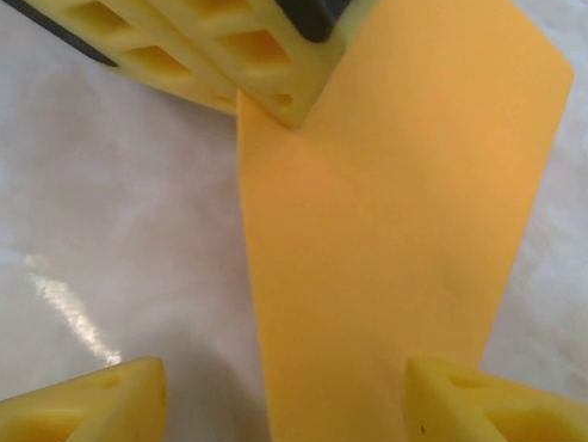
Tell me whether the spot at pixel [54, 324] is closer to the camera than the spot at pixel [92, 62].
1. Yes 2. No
1.
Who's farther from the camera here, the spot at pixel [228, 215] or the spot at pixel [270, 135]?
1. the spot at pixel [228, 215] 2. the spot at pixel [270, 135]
1.
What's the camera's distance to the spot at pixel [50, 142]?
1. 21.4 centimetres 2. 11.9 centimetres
2.
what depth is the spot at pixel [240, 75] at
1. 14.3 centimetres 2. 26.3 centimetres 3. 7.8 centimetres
3.
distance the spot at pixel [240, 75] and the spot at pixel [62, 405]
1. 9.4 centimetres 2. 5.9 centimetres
2.
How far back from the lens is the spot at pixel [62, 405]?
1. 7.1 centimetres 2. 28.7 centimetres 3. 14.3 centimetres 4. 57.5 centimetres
1.
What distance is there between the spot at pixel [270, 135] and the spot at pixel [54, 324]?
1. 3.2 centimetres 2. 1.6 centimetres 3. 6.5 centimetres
3.
